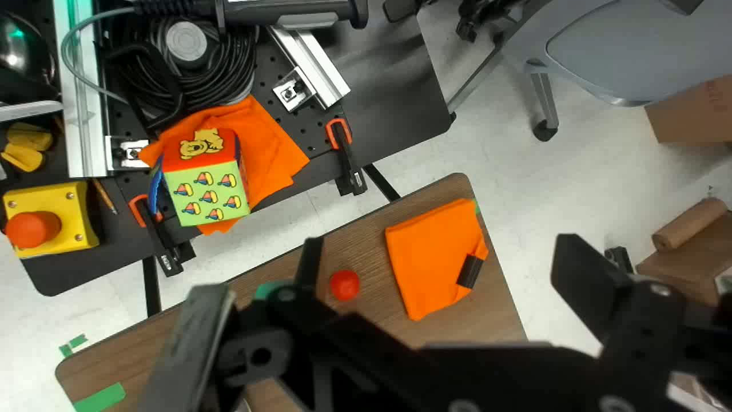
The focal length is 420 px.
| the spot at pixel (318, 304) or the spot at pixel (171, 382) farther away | The spot at pixel (318, 304) |
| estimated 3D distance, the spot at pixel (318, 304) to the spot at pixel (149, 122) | 0.473 m |
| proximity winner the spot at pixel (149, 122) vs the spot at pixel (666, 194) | The spot at pixel (149, 122) |
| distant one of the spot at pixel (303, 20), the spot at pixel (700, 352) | The spot at pixel (303, 20) |
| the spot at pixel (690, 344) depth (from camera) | 0.113 m |
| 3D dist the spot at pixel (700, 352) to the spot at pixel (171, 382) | 0.132 m |
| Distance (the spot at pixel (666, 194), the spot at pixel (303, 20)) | 1.745 m |
